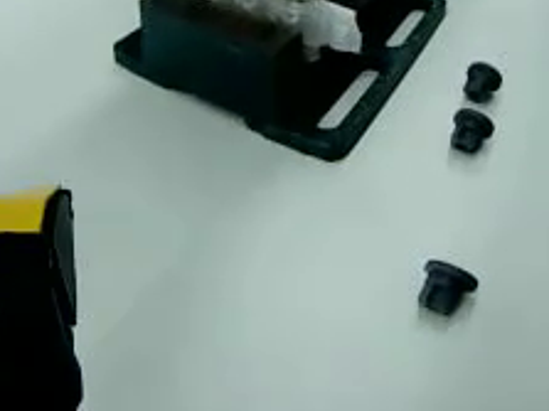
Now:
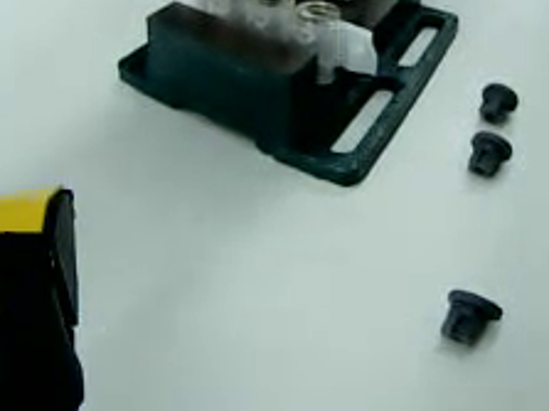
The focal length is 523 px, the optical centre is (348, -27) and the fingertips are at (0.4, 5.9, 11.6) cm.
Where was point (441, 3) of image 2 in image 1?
out of view
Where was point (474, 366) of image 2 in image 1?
[453, 337]
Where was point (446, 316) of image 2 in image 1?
[423, 285]
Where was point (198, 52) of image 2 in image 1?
[190, 34]
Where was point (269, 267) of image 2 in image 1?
[256, 240]
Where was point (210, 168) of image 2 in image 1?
[202, 148]
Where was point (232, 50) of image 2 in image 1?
[223, 31]
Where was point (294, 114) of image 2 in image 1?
[279, 91]
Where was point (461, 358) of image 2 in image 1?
[439, 328]
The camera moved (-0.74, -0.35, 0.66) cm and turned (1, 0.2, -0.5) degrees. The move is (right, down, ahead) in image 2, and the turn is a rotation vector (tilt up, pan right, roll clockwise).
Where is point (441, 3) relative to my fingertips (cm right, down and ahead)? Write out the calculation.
In image 1: out of view, so can't triangulate
Depth ≈ 34.5 cm
Right of the camera ≈ 6.3 cm
Down from the camera ≈ 2.0 cm
From the fingertips = (right, down, depth) − fingertips = (6.3, 2.0, 34.5) − (0.4, 5.9, 11.6) = (5.9, -3.9, 22.9) cm
Between the fingers? no
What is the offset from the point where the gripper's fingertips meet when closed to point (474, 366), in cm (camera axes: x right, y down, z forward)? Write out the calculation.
In image 1: (453, 337)
Lens distortion: too large to triangulate
Depth ≈ 12.2 cm
Right of the camera ≈ 3.9 cm
Down from the camera ≈ 12.0 cm
From the fingertips = (right, down, depth) − fingertips = (3.9, 12.0, 12.2) − (0.4, 5.9, 11.6) = (3.5, 6.1, 0.6) cm
Between the fingers? no
